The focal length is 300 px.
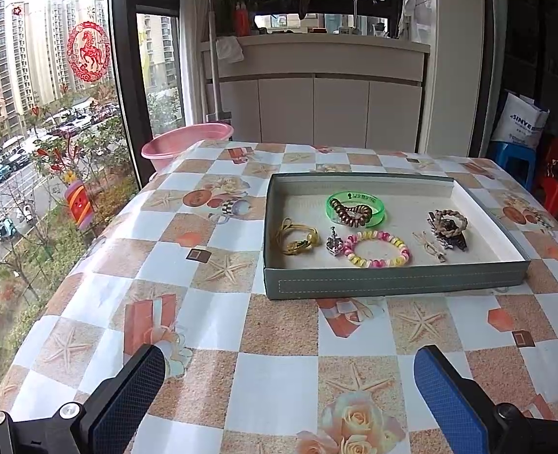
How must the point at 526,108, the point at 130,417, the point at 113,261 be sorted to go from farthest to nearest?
the point at 526,108 → the point at 113,261 → the point at 130,417

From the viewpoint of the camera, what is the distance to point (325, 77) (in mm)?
1415

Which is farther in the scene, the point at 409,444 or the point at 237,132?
the point at 237,132

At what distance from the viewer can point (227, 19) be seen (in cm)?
138.7

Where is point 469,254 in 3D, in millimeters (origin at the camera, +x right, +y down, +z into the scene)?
(228, 28, 307)

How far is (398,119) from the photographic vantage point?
58.33 inches

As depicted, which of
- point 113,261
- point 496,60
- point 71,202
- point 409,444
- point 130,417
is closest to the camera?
point 130,417

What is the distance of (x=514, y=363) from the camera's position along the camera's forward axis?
0.183 metres

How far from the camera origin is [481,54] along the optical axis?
3.501 ft

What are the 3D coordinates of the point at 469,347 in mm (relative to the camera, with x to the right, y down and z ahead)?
(165, 100, 207)

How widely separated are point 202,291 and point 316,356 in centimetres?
12.8

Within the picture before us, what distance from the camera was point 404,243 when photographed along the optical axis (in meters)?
0.316

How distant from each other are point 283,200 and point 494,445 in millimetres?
399

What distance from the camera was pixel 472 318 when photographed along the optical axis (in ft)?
0.764

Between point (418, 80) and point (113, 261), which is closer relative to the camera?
point (113, 261)

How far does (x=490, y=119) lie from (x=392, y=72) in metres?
0.584

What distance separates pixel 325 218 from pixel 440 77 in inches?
52.26

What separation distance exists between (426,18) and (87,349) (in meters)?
1.846

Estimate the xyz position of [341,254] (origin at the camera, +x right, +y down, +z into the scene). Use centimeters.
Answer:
(6.8, 2.9, 31.8)

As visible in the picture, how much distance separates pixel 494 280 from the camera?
0.255 m

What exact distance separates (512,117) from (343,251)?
1659 mm

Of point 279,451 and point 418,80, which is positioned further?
point 418,80

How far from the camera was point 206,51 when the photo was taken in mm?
1381
